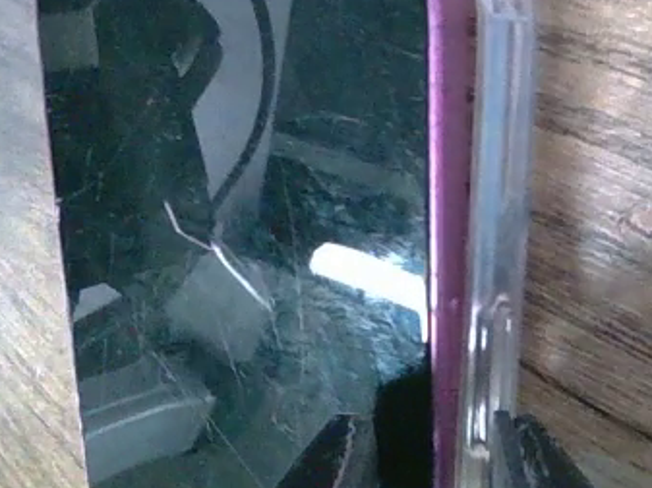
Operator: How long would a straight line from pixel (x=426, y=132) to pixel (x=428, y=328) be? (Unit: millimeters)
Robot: Around 22mm.
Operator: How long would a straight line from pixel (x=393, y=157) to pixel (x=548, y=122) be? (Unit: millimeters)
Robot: Around 22mm.
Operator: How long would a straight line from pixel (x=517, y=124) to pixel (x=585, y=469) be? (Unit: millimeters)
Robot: Around 46mm.
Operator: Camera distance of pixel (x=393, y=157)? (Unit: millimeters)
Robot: Around 84mm.
